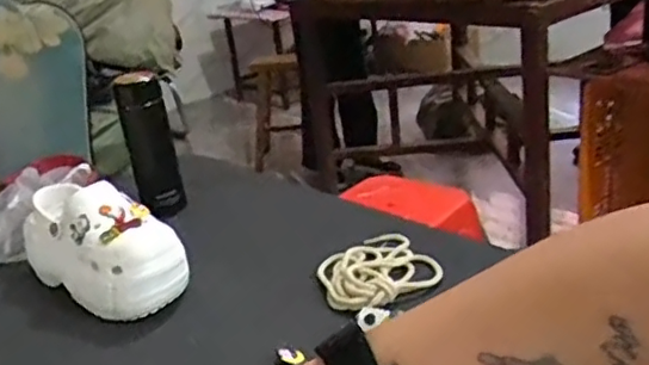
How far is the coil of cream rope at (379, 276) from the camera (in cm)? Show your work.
Edges: (326, 300), (440, 265)
Physical size ≈ 12.9 cm
Size in pixels = √((440 − 326)² + (300 − 265)²) = 119 px
Focal length ≈ 690 px
Depth = focal length × physical size ÷ size in pixels = 690 × 12.9 ÷ 119 = 74.8 cm
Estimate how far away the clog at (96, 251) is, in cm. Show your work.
Edges: (25, 252), (186, 252)
Physical size ≈ 18.4 cm
Size in pixels = 186 − 25 = 161 px
Depth = focal length × physical size ÷ size in pixels = 690 × 18.4 ÷ 161 = 78.9 cm
